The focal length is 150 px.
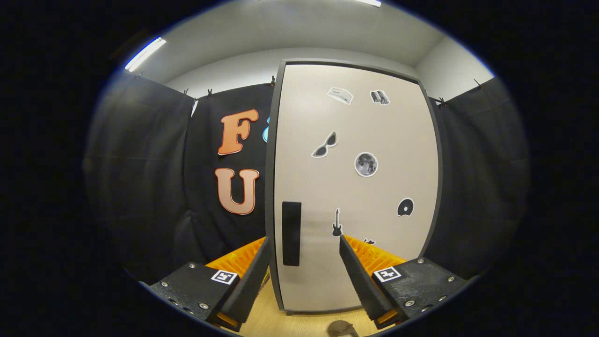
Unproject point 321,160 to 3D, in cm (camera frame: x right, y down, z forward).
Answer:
(2.9, -2.6, 24.9)

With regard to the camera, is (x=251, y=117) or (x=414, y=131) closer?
(x=414, y=131)

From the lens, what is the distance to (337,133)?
25.0 cm

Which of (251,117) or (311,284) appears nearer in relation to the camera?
(311,284)

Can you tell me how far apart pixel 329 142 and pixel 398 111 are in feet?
0.581

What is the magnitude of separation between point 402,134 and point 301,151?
201 millimetres

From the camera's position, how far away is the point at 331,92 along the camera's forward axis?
25.2 cm

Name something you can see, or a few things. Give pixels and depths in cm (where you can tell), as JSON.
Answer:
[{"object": "shut shoe cabinet door", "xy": [355, 187], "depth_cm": 24.7}, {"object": "matt black handle", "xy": [290, 233], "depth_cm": 24.0}, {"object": "wooden floor", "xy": [280, 323]}]

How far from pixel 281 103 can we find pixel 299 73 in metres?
0.097

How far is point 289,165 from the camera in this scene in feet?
0.821

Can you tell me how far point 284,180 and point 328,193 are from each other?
7.5cm

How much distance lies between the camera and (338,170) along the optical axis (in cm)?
24.8

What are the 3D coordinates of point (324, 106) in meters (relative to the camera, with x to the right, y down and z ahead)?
(0.037, -0.142, 0.252)

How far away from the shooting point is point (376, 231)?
9.58 inches

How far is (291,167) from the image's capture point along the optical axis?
0.820 ft

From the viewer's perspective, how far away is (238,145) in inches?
32.04

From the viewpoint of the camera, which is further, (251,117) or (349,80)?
(251,117)

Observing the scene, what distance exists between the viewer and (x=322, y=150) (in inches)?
9.83
